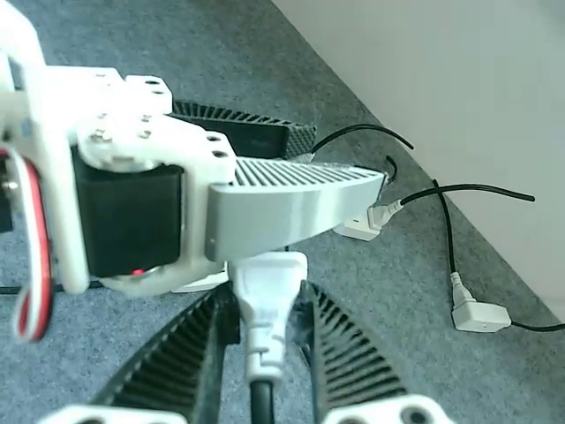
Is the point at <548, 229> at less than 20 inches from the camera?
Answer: Yep
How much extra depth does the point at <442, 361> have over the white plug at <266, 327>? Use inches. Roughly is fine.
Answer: 11 inches
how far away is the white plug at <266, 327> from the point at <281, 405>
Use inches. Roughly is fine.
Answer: 9 inches
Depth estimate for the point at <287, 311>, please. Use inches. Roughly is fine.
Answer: 5 inches
